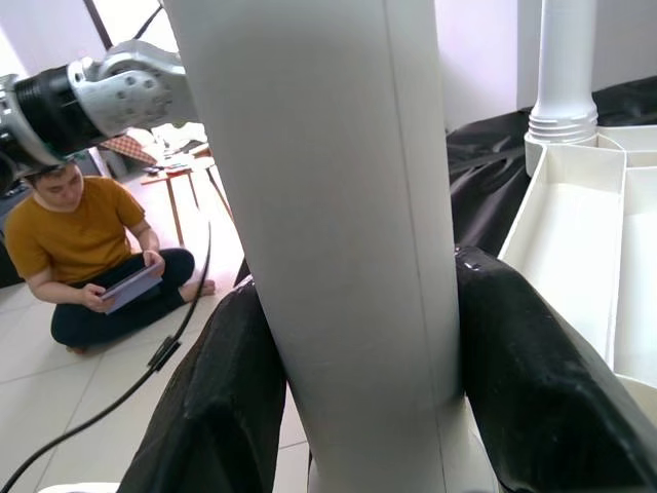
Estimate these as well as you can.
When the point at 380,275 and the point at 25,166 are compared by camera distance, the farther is the point at 25,166.
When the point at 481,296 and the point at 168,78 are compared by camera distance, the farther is the point at 168,78.
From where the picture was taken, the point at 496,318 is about 6.3 centimeters away.
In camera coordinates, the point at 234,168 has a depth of 5.9 centimeters.
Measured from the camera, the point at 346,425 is 7.7 centimeters away.
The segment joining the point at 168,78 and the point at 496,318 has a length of 29.1 centimeters.
